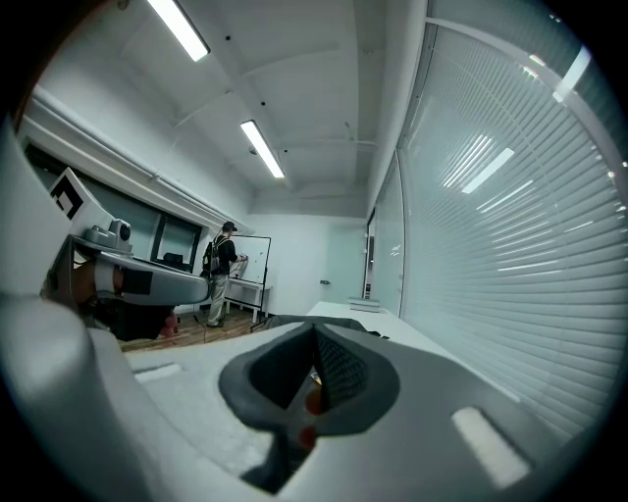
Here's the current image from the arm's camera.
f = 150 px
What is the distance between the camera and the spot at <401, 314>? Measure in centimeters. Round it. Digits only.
90
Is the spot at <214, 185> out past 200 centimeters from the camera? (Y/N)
Y
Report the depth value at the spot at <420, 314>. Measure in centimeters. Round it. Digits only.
67
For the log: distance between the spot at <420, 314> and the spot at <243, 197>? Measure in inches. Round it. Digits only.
167
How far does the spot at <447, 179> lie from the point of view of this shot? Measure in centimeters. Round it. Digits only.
51
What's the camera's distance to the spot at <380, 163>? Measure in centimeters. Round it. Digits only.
191
